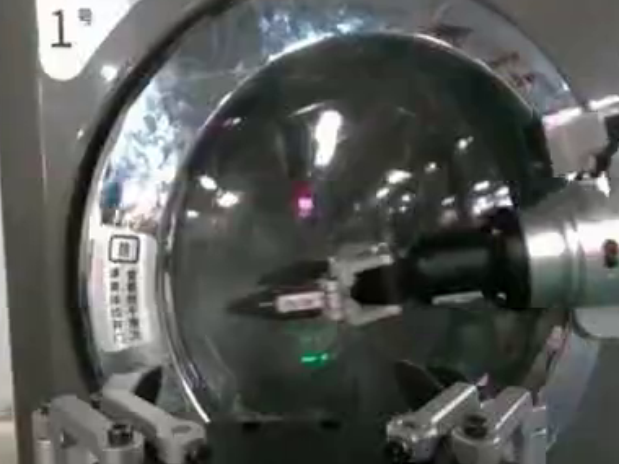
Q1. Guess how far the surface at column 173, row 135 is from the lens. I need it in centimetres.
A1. ~46 cm

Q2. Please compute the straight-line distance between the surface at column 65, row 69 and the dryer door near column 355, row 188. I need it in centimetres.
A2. ~29 cm

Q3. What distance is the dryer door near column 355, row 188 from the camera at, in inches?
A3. ~21 in

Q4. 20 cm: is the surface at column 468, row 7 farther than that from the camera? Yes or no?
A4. yes

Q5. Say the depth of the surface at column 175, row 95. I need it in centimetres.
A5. ~46 cm

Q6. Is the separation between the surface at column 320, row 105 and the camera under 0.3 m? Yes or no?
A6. no

